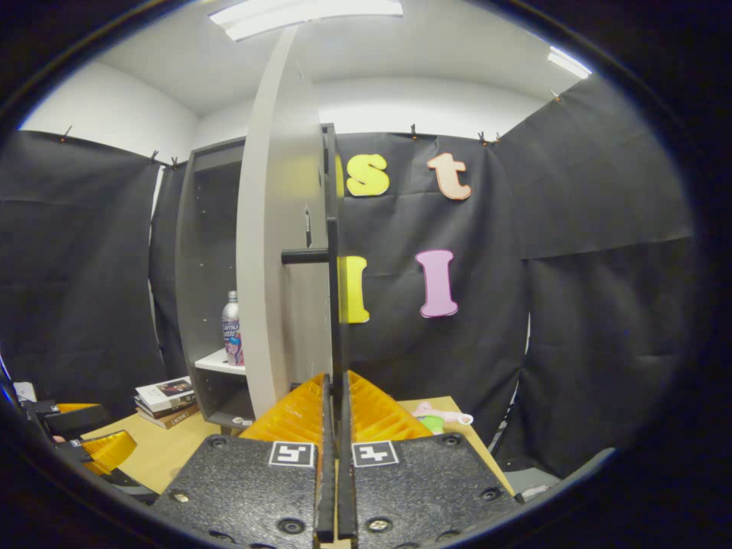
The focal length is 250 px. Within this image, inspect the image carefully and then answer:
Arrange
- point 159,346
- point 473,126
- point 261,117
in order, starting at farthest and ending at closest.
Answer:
point 473,126, point 159,346, point 261,117

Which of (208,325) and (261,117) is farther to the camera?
(208,325)

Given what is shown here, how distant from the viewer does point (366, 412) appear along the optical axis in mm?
89

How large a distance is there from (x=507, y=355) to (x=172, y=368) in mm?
1707

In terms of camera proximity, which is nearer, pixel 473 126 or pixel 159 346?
pixel 159 346

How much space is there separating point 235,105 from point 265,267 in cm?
215.0

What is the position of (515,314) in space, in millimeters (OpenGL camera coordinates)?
(693, -199, -963)

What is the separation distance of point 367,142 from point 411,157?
24.1 centimetres

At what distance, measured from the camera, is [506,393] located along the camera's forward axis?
38.32 inches

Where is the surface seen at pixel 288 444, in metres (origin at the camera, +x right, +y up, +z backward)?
(-0.022, -0.062, -0.057)

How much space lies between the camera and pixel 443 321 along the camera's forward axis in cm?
99.7

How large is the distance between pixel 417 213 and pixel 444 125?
676mm

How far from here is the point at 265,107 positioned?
108mm

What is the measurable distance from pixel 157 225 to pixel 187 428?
3.889 ft

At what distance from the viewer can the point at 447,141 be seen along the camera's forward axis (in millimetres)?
1061

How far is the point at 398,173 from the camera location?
42.41 inches

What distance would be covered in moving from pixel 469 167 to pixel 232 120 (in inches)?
64.80

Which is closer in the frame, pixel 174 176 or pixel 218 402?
pixel 218 402

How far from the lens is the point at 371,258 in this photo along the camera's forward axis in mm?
1042

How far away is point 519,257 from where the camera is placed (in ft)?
3.17

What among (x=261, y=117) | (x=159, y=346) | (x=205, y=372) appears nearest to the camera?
(x=261, y=117)

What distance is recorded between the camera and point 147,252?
3.007 ft

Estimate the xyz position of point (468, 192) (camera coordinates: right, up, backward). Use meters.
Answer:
(0.487, 0.428, -1.013)
